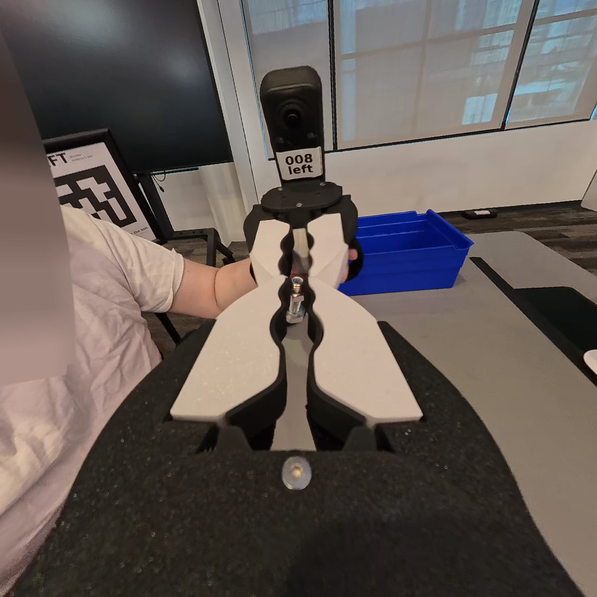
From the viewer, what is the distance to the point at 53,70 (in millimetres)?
1288

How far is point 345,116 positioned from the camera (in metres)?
2.42

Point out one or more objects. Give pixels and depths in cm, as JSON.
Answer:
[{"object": "blue bin", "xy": [416, 255], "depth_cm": 46.7}]

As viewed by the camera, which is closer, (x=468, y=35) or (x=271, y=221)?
(x=271, y=221)

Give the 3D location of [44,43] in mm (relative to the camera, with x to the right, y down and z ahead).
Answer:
(-1247, -1255, 1230)

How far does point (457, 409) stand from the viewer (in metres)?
0.07

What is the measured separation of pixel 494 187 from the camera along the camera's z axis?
2595 millimetres

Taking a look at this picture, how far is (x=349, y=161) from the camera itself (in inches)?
101.23

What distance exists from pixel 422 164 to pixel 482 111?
621mm

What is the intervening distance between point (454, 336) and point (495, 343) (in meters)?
0.06

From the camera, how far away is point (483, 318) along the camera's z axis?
438mm

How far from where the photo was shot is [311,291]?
113mm

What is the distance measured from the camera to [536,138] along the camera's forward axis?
2.33 metres

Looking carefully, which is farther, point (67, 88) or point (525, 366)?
point (67, 88)

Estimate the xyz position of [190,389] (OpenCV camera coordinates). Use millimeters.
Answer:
(-29, 25, 68)

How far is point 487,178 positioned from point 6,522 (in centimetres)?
349.5

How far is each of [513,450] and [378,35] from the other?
301.6 cm

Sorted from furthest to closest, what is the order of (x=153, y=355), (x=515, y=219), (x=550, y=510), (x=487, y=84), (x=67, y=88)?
1. (x=515, y=219)
2. (x=487, y=84)
3. (x=67, y=88)
4. (x=153, y=355)
5. (x=550, y=510)
